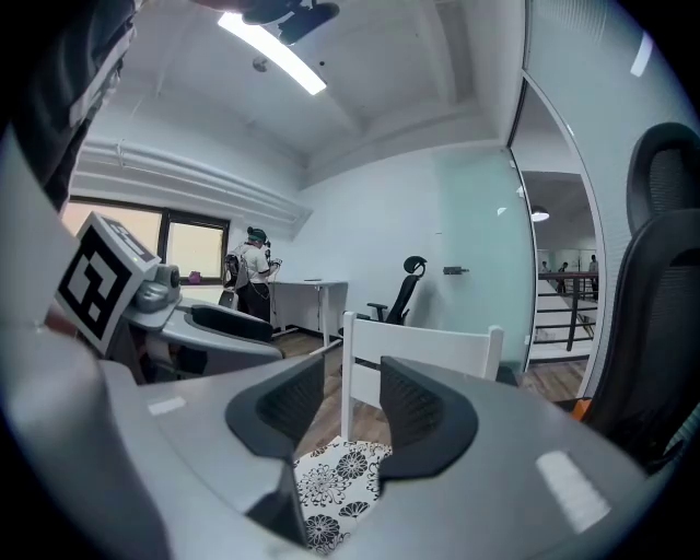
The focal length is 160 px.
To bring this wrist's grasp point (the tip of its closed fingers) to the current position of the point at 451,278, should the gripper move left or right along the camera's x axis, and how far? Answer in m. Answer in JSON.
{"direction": "right", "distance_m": 0.982}

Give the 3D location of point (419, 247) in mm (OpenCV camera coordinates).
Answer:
(704, -307, 1694)

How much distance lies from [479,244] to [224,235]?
3.21 m

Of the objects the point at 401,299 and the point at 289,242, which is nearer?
the point at 401,299

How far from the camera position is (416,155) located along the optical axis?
168.1 centimetres

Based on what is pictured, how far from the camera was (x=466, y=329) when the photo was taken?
4.645ft

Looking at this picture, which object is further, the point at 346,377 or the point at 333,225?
the point at 333,225

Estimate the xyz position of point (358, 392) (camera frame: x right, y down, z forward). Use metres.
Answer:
(0.011, 0.319, 0.398)

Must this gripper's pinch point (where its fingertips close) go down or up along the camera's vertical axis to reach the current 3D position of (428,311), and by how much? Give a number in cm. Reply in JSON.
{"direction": "down", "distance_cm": 31.7}

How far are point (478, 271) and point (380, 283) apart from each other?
1.07 metres

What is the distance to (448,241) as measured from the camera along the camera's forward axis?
1.53 m

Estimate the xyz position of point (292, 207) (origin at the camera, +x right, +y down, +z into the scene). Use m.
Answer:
(-0.967, -1.082, 2.382)

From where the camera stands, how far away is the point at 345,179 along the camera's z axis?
2247 millimetres

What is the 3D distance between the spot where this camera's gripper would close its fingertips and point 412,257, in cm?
130.2

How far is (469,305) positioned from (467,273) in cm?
31.3

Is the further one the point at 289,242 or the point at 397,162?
the point at 289,242

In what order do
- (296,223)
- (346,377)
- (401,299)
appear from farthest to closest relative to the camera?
(296,223)
(401,299)
(346,377)

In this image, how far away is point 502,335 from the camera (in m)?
0.23

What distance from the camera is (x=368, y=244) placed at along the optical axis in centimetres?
202.6

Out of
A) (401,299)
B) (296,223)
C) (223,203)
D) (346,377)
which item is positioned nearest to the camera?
(346,377)

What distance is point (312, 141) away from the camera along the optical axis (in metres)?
2.40

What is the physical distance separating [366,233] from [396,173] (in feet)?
2.80

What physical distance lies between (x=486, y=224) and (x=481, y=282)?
0.57 metres

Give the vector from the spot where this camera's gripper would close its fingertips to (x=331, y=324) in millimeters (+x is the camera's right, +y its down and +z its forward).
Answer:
(-314, 642, 2197)

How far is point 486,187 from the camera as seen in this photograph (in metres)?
1.29

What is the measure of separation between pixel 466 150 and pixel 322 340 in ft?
10.24

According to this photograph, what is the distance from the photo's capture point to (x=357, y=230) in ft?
6.93
